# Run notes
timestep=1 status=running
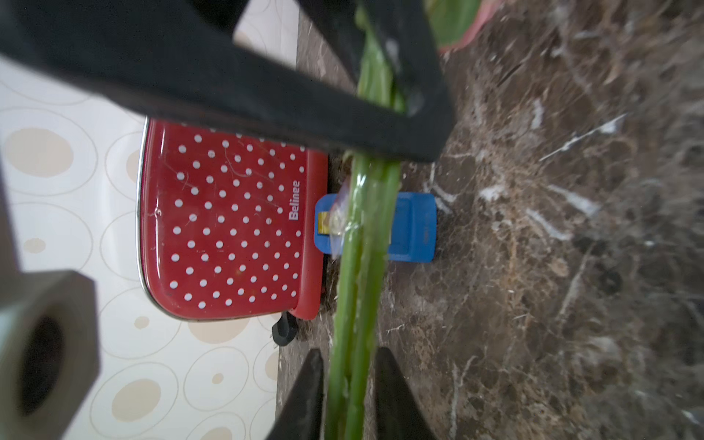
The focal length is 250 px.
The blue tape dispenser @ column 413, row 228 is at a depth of 179 millimeters.
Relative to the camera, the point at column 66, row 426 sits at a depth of 338 millimeters.
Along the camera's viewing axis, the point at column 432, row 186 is 196 millimeters out.
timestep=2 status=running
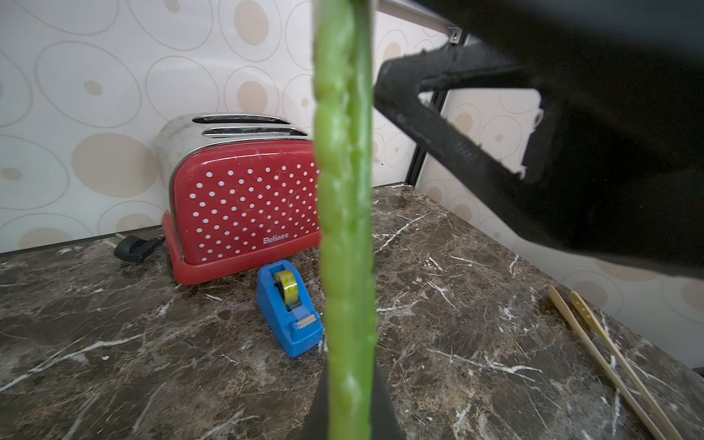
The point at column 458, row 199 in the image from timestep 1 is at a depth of 178 millimeters.
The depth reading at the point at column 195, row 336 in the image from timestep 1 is 424 millimeters.
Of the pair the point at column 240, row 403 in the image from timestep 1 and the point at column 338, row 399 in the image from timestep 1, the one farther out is the point at column 240, row 403 in the image from timestep 1.
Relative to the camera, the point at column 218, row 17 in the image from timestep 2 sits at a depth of 390 millimeters.
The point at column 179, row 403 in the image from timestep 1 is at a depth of 412 millimeters.
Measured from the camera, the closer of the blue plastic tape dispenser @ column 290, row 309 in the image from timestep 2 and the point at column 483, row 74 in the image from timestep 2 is the point at column 483, row 74 in the image from timestep 2.
